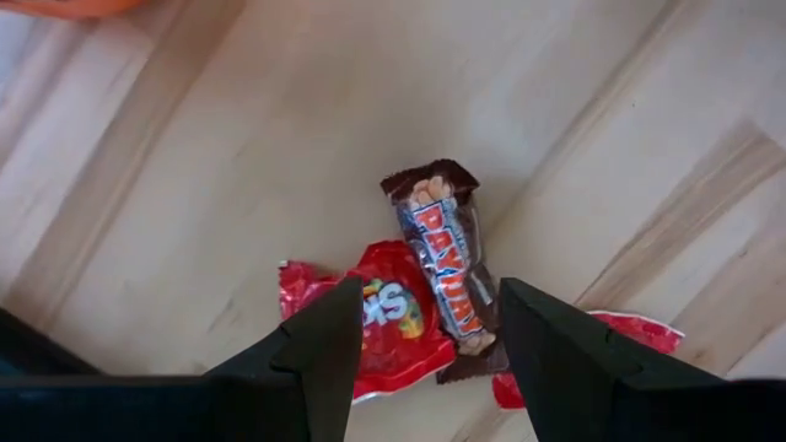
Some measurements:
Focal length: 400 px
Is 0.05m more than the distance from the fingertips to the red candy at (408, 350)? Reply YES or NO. NO
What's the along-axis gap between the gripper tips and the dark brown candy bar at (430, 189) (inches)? 2.4in
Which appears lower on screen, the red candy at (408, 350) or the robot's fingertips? the red candy at (408, 350)
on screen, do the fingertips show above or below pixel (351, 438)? above
